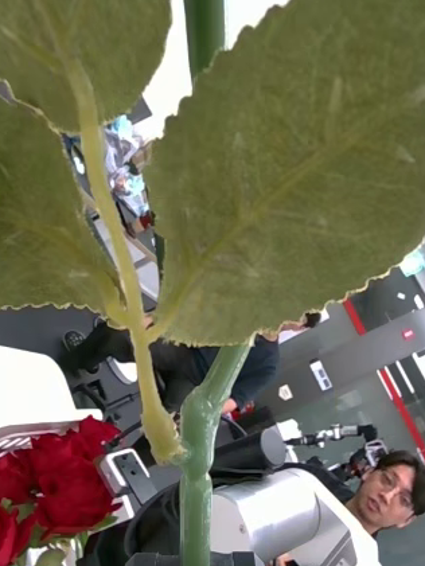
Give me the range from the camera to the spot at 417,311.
518 cm.
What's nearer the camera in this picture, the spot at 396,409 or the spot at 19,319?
The spot at 19,319.
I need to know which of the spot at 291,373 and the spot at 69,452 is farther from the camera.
The spot at 291,373.
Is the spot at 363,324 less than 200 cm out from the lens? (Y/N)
N.
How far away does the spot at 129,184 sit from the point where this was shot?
223 cm.
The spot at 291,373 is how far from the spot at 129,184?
339 cm.
